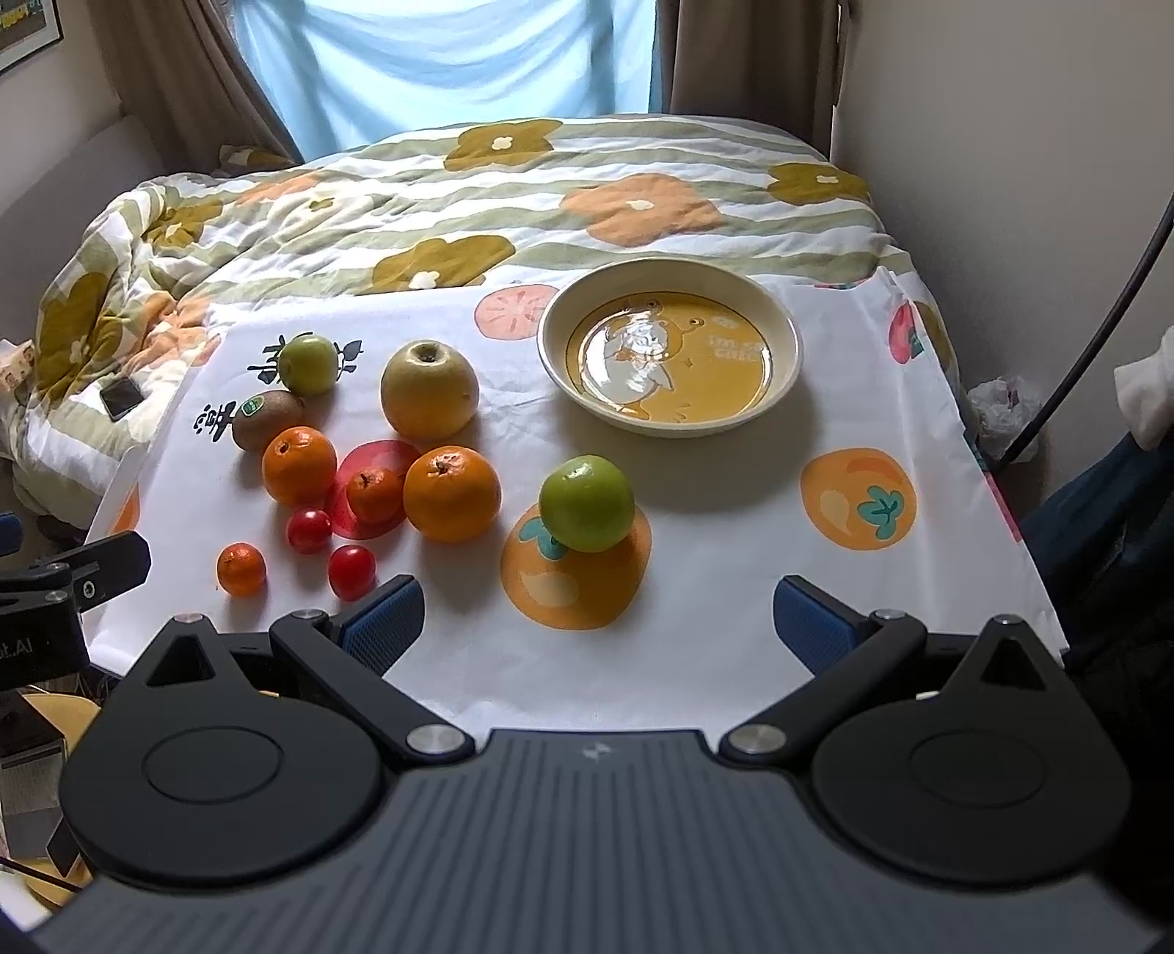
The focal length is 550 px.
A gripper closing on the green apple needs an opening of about 53 mm.
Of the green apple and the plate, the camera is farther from the plate.
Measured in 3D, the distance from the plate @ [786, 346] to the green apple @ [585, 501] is 206 mm.
